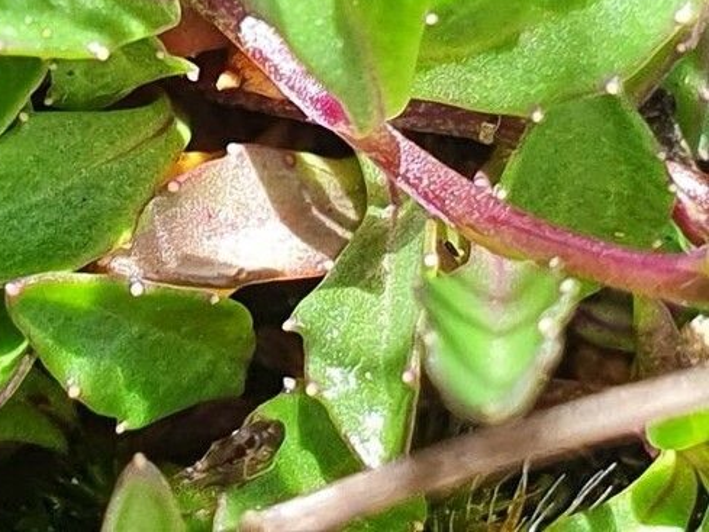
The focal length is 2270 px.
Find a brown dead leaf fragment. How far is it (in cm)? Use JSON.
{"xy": [245, 221], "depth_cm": 9.6}
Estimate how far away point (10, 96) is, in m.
0.092
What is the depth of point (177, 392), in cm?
9.5
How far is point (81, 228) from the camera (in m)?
0.094
